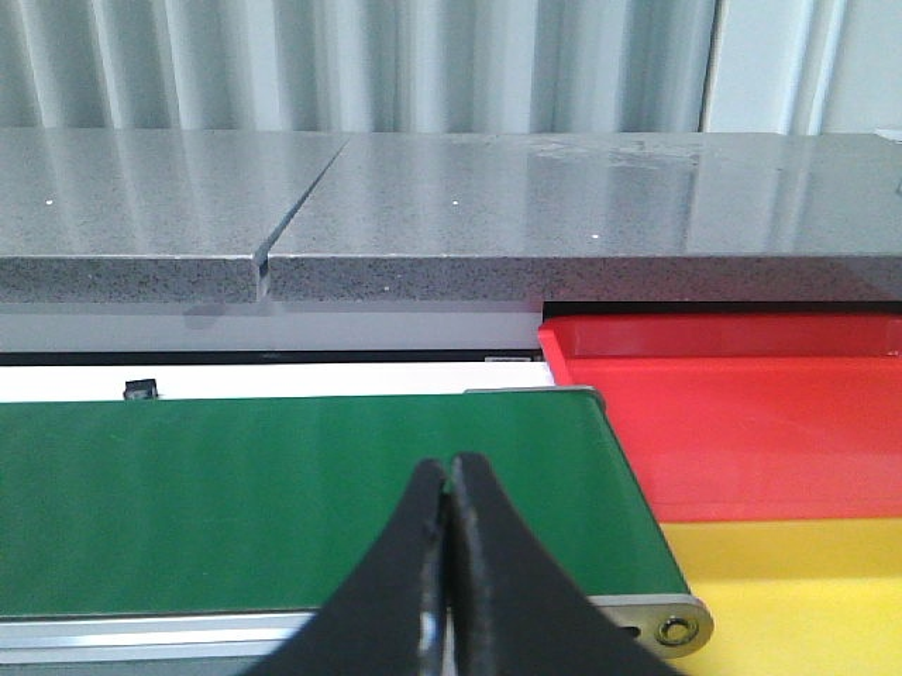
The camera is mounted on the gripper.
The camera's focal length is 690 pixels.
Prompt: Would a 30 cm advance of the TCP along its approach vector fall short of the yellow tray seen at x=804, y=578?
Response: No.

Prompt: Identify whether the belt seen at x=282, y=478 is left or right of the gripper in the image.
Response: left

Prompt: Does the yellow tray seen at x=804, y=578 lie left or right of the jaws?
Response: right

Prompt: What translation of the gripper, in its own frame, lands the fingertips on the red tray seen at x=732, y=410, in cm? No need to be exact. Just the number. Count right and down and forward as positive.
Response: 20, 16, 35

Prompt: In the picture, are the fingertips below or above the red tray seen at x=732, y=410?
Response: Below.

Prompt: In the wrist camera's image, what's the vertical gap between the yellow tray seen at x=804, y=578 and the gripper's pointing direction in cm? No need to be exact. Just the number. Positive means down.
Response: 17

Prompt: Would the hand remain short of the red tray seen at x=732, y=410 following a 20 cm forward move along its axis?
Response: Yes.

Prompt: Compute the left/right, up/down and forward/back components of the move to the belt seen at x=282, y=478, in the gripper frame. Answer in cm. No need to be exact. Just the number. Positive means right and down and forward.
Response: -8, 11, 17

